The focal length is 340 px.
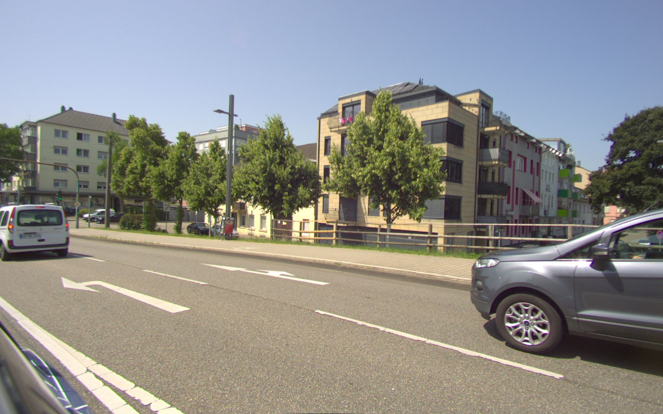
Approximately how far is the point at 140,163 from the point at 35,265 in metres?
25.9

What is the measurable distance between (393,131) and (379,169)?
191 cm

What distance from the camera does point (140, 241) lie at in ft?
62.3

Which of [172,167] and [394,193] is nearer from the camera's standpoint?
[394,193]

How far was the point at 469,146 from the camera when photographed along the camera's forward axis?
88.4 ft

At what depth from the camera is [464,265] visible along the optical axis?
9.26 m

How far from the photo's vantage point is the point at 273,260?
11.4 m

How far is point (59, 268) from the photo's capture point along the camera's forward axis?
31.0ft

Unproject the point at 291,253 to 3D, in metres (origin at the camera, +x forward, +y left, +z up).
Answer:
(12.29, 1.24, -1.65)

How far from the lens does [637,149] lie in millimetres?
30945

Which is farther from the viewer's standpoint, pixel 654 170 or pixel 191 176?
pixel 654 170

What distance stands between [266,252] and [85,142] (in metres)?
67.3

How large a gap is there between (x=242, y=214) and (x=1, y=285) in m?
35.1

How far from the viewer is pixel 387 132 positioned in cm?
1474

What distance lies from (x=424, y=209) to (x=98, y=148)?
70.8 m

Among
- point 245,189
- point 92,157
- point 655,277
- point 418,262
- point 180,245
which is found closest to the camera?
point 655,277

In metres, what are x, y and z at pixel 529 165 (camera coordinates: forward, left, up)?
(38.28, -22.61, 4.36)

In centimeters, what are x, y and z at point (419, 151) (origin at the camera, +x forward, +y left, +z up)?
(1328, -360, 201)

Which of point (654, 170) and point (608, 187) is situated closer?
point (654, 170)

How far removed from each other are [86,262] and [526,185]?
1570 inches

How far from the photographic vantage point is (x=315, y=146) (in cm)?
4084

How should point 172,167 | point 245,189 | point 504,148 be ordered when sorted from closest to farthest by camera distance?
point 245,189, point 172,167, point 504,148

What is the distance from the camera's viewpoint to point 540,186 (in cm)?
4151
